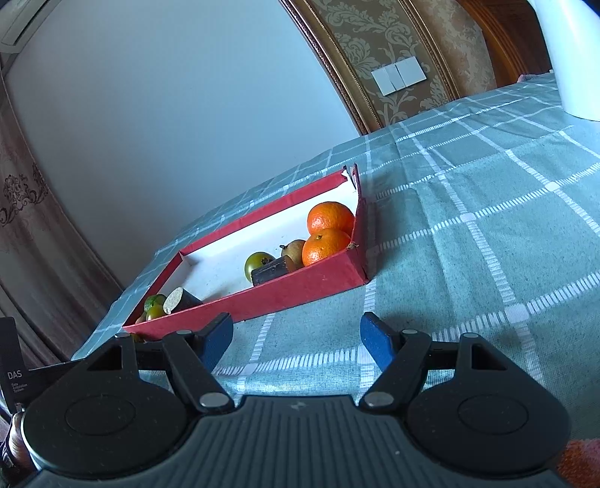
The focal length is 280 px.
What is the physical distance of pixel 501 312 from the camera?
12.0cm

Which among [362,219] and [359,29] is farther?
[359,29]

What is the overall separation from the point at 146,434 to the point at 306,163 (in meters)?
0.687

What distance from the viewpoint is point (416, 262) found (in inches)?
7.58

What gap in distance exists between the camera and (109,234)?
1.039m

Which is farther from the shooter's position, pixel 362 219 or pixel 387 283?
pixel 362 219

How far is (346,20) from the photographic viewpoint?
646mm

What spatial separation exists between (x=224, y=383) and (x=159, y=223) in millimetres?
998

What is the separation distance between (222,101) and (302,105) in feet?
0.883

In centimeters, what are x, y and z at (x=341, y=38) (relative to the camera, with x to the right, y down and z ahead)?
(13.5, -65.2, 67.7)

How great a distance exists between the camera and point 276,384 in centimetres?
16.6

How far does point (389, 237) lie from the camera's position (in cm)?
23.8

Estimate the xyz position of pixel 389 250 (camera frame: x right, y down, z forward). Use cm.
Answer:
(7.6, 0.0, 22.2)

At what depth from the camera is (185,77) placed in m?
0.783

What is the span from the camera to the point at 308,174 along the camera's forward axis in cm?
57.7

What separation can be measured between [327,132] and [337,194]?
0.612 metres

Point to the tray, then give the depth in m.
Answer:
(300, 297), 0.220 m

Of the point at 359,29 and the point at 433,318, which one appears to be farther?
the point at 359,29
